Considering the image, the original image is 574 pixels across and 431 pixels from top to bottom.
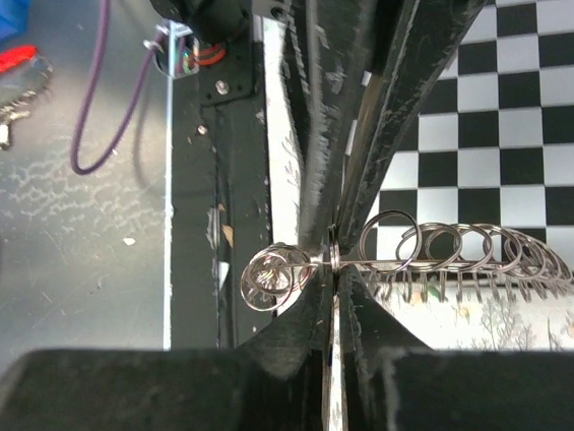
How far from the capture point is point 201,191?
0.506 metres

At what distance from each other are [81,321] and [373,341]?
52.8 cm

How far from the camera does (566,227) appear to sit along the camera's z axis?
332 millimetres

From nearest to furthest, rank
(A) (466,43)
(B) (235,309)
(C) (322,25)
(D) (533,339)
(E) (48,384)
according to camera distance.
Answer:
(E) (48,384), (C) (322,25), (D) (533,339), (A) (466,43), (B) (235,309)

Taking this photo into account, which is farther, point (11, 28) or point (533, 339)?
point (11, 28)

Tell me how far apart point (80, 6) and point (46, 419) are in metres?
0.753

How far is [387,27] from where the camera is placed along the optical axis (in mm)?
119

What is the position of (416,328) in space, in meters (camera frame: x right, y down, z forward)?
(0.116, 0.102, 0.383)

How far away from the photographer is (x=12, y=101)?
664 millimetres

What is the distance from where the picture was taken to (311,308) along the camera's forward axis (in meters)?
0.101

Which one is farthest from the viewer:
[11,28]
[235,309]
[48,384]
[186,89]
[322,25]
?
[11,28]

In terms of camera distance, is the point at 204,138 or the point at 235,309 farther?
the point at 204,138

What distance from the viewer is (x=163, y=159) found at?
1.769 ft

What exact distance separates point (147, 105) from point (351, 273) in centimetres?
50.3

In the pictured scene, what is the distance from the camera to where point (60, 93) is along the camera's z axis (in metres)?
0.636

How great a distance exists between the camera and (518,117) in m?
0.366

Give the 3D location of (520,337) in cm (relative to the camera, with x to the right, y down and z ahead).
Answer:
(19.6, 10.3, 34.6)

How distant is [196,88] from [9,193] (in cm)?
30.2

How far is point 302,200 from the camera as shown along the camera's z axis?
0.433 feet

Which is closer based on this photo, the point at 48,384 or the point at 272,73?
the point at 48,384

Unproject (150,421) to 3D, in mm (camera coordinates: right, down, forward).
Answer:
(-9, 14, 32)

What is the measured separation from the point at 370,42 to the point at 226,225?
0.384 meters

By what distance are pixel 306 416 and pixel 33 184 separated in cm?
65.8
